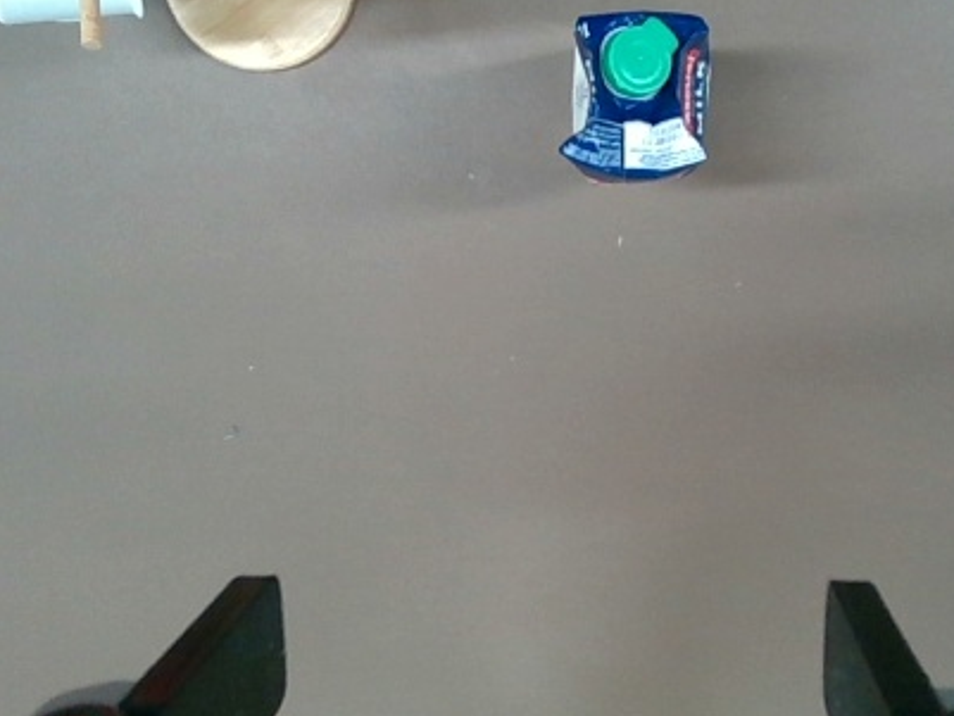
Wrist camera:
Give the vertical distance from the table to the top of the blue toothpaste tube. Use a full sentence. The top of the blue toothpaste tube is 199 mm above the table.
